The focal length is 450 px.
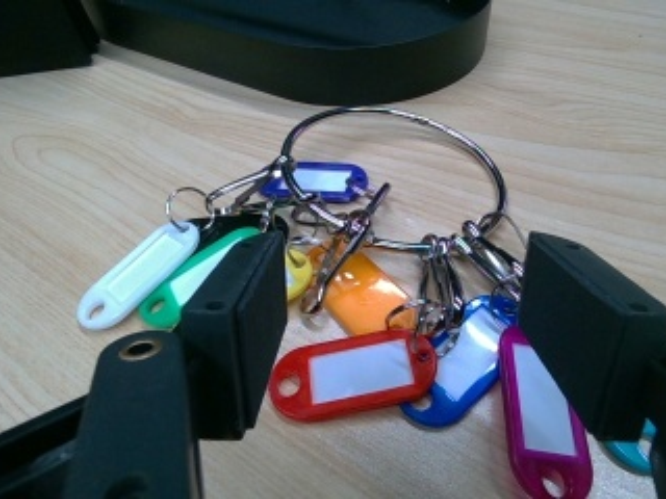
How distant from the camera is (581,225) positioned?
0.526ft

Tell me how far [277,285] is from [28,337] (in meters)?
0.105

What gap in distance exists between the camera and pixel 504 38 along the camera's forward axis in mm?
265

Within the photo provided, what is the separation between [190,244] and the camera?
161 mm

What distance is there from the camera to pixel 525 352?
4.73 inches

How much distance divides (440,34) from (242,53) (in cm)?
10.0

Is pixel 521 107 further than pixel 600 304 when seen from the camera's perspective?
Yes

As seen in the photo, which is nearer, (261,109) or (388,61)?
(388,61)

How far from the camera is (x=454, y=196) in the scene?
0.581 feet

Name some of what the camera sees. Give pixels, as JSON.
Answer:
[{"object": "big wire ring", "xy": [394, 146]}]

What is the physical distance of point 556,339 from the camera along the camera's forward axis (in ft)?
0.275

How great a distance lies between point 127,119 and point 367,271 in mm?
165

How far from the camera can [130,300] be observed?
151 mm

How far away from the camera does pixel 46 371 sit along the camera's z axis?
5.65 inches

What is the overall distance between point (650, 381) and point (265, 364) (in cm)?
6.4

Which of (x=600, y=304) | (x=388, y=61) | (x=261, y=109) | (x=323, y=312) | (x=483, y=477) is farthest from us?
(x=261, y=109)

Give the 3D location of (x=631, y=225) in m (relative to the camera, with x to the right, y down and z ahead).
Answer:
(0.110, -0.009, 0.158)

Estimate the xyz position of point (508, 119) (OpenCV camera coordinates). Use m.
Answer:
(0.084, -0.062, 0.209)
